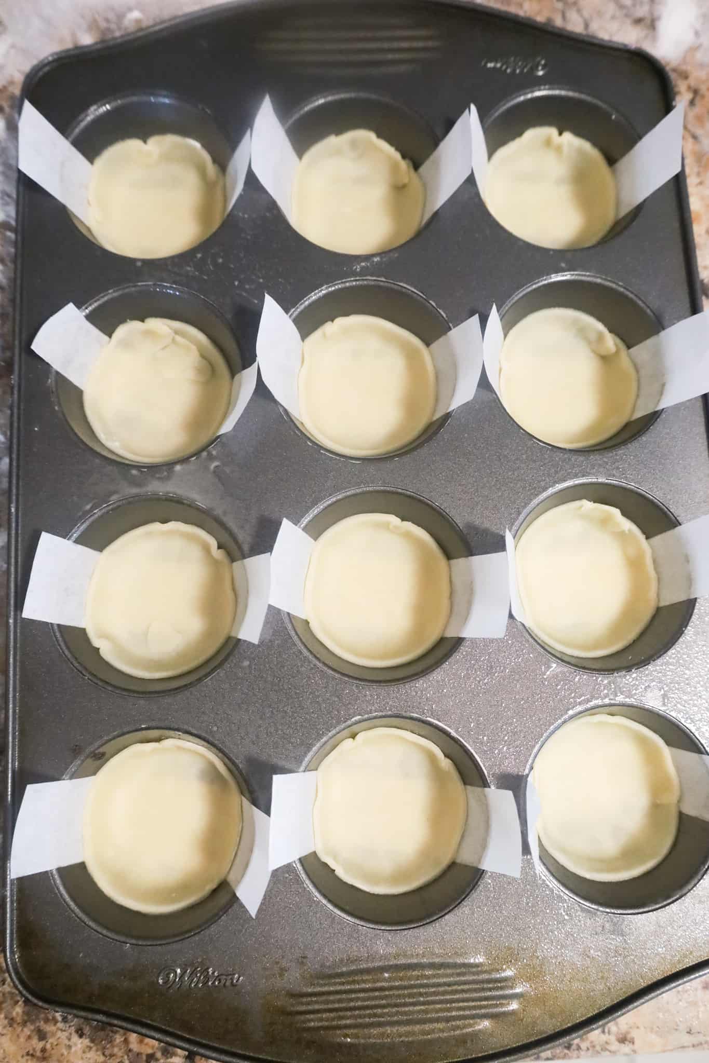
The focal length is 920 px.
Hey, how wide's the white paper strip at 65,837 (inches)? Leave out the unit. 1.1
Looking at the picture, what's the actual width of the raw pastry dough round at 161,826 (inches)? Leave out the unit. 2.1
